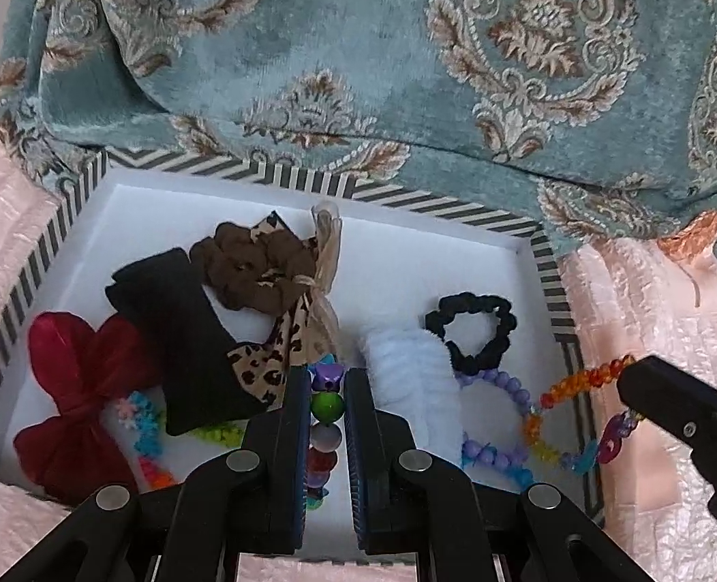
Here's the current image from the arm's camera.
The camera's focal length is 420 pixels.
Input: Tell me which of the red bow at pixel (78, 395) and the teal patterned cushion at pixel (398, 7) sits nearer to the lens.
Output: The red bow is nearer.
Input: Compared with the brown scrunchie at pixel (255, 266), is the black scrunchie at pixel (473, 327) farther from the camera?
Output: Yes.
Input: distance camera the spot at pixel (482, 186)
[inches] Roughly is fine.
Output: I'd say 14 inches.
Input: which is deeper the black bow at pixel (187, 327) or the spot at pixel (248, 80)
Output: That would be the spot at pixel (248, 80).
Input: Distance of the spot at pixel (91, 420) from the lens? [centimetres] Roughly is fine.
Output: It's roughly 16 centimetres from the lens.
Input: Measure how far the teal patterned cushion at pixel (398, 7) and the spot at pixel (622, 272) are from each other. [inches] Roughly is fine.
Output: I'd say 12 inches.
